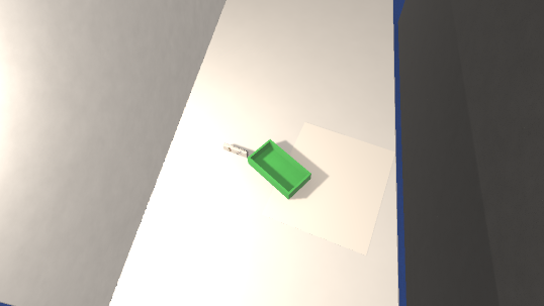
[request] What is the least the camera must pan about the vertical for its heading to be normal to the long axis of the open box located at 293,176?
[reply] Roughly 45°.
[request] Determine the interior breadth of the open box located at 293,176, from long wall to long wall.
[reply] Roughly 60 mm.
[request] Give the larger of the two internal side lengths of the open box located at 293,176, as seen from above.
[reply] Roughly 118 mm.
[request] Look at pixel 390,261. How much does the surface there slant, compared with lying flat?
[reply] Roughly 0°.
